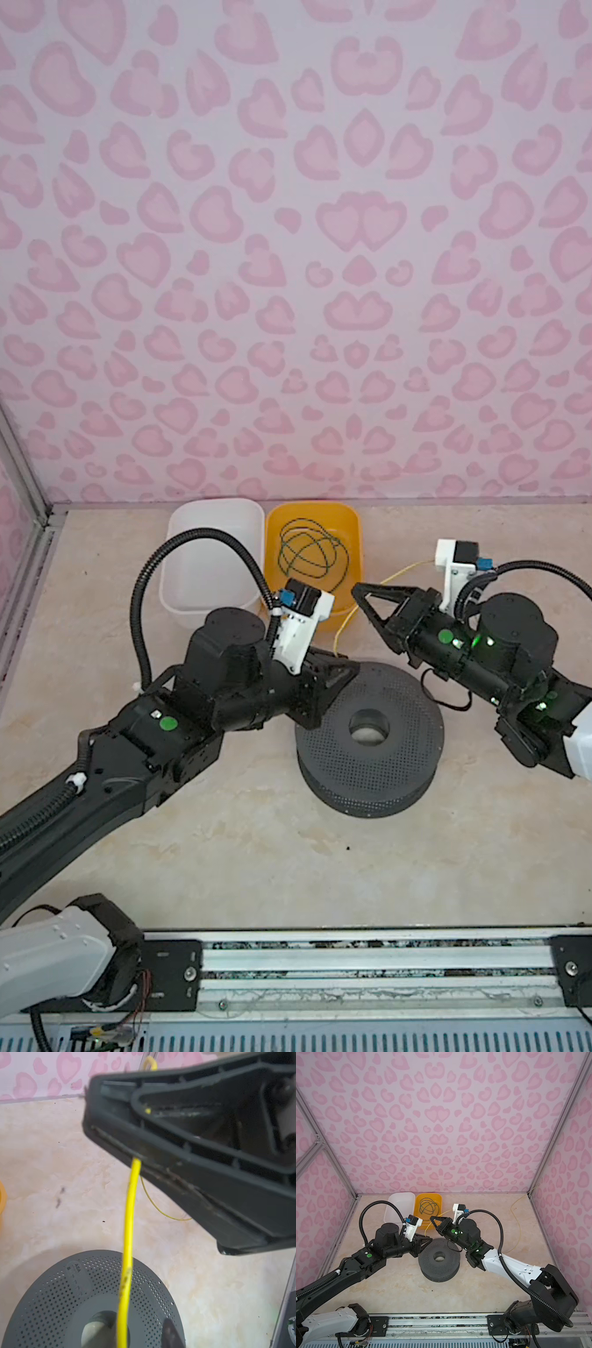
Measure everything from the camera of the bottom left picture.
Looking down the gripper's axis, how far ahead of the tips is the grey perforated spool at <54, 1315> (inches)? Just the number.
3.5
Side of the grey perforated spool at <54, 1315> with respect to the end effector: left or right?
left
